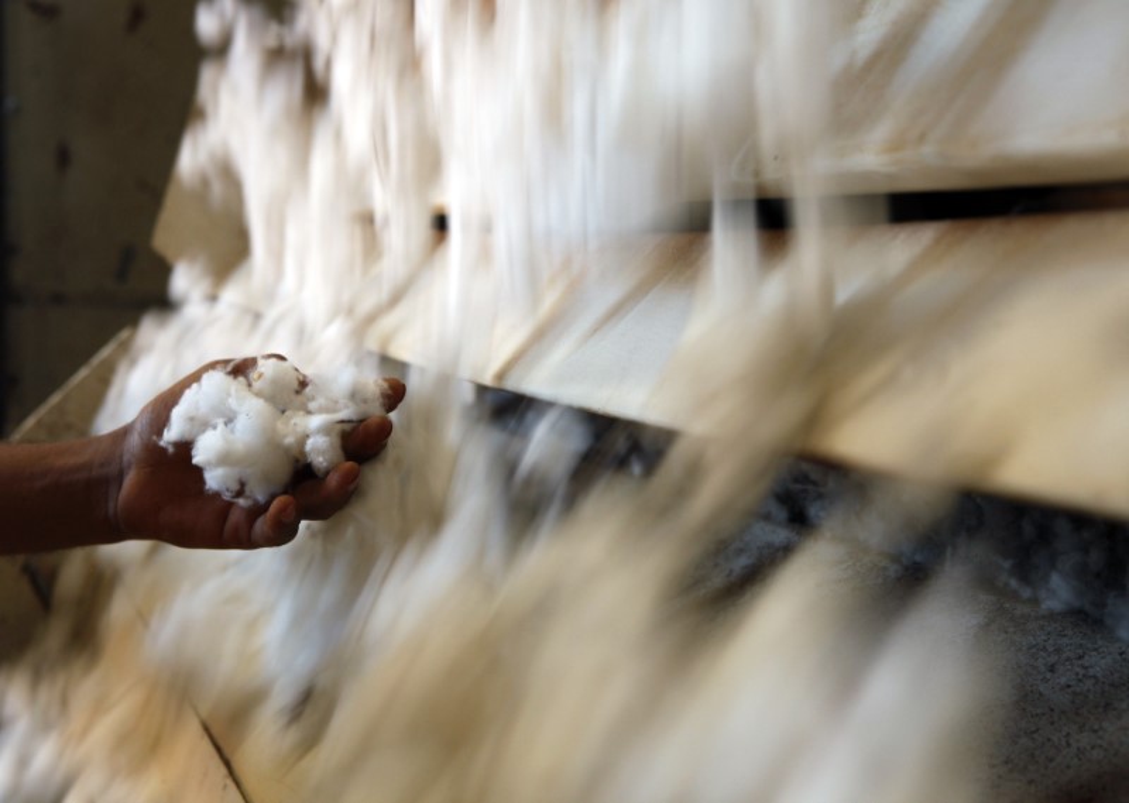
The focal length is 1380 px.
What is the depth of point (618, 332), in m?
0.739
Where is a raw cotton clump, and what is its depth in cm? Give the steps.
Location: (268, 425)
Opposite edges: (167, 445), (381, 400)
Apparent span = sqrt((381 - 167)^2 + (445 - 400)^2) = 219 px
True span: about 12.0 cm
Depth = focal length * true span / apparent span = 1380 * 12.0 / 219 = 75.6 cm
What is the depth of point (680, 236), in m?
0.744
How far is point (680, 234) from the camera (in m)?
0.745
